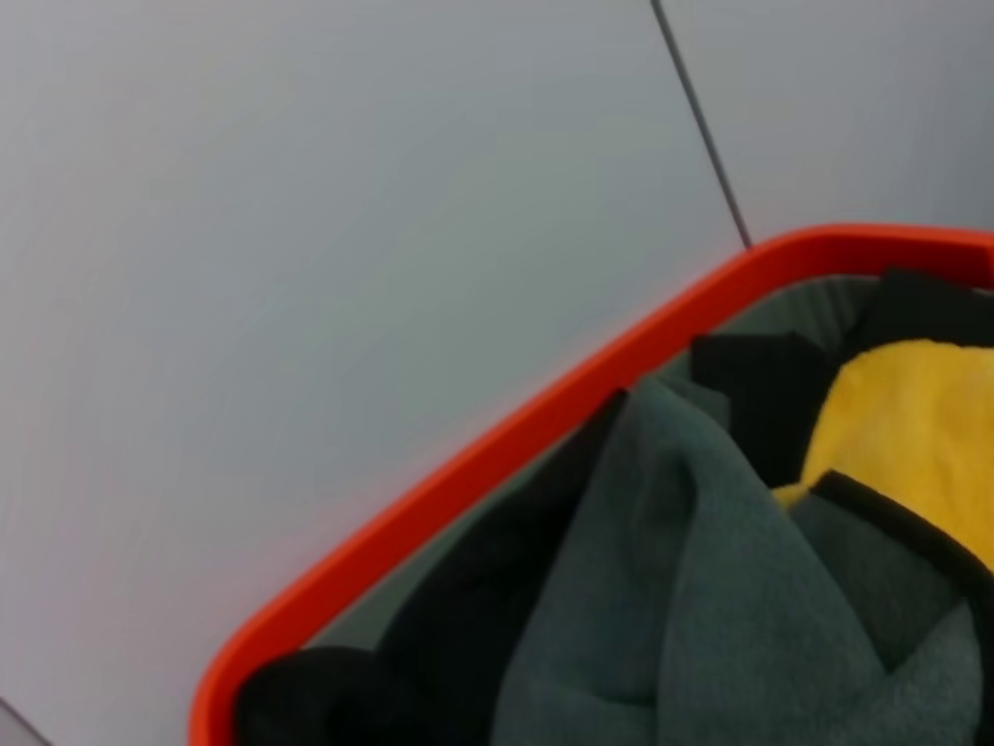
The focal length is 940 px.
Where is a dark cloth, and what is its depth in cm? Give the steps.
Location: (774, 376)
Edges: (730, 420), (826, 354)
Apparent size = √((826 − 730)² + (420 − 354)²) = 116 px
Physical size ≈ 4.9 cm
Distance from the camera = focal length × physical size ÷ apparent size = 940 × 4.9 ÷ 116 = 39.7 cm
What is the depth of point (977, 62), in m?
0.49
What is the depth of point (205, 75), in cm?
33.3
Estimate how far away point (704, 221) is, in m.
0.44
